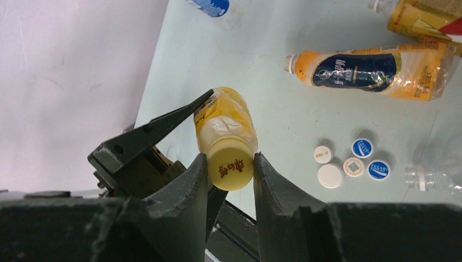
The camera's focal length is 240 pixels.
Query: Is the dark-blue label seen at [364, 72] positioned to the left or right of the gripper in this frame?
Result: Right
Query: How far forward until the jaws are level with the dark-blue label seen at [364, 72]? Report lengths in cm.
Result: About 17.8 centimetres
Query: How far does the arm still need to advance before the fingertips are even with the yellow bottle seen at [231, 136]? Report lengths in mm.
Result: About 6 millimetres
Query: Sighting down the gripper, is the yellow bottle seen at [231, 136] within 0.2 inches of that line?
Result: No
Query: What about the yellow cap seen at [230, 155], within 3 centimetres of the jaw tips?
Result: Yes
